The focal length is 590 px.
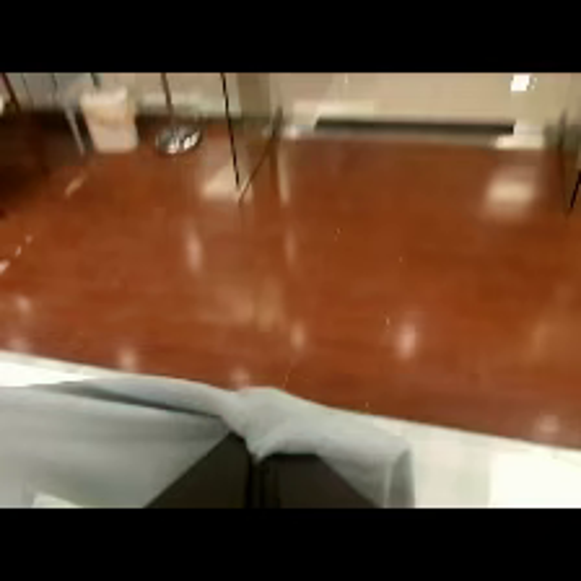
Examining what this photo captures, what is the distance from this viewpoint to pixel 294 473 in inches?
5.93

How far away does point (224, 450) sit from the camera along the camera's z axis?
0.164m

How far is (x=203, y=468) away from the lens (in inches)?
5.97

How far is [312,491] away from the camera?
0.456 feet

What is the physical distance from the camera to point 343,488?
14.1 cm
